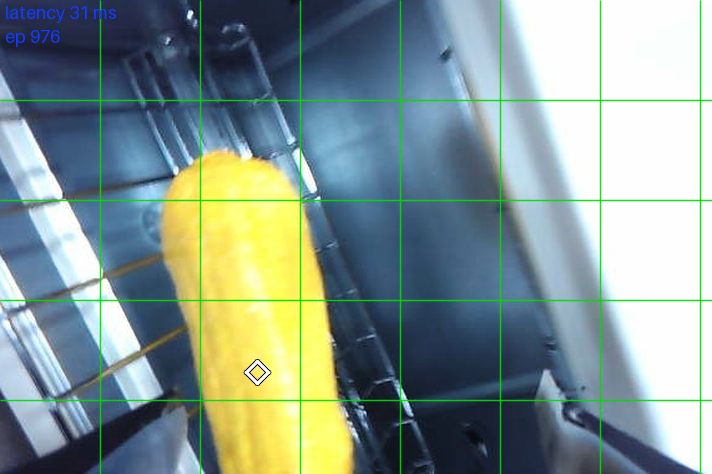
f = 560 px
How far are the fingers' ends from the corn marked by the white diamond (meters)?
approximately 0.027 m
